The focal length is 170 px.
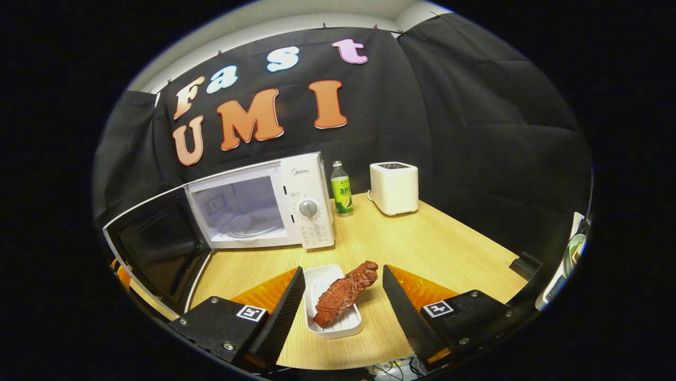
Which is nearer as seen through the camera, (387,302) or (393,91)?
(387,302)

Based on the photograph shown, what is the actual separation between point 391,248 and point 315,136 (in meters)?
0.650

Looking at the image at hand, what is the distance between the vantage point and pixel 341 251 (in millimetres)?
383

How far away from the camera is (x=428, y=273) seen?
250 mm

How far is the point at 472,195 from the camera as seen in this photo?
0.633 m

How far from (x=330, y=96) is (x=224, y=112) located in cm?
57.3

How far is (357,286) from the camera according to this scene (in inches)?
7.19

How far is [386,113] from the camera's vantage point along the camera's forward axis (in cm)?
76.0

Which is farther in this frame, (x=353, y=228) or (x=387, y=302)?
(x=353, y=228)

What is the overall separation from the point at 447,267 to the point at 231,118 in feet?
3.494

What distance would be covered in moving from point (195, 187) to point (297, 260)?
14.04 inches

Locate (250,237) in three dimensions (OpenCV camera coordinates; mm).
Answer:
(-249, 148, 415)

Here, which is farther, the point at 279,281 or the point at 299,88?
the point at 299,88

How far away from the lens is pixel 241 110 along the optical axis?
668 millimetres

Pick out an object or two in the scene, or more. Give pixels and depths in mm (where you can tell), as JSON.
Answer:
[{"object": "white microwave", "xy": [309, 201], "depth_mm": 356}, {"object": "white toaster", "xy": [393, 187], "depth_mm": 496}, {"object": "small white tray", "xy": [319, 280], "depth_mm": 256}, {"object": "dark block", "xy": [523, 263]}, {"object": "green-labelled bottle", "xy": [341, 189], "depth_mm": 571}]

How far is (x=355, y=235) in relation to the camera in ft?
1.489

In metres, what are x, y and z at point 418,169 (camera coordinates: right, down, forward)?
(0.444, -0.134, 0.847)

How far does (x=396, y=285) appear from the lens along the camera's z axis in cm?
10.4
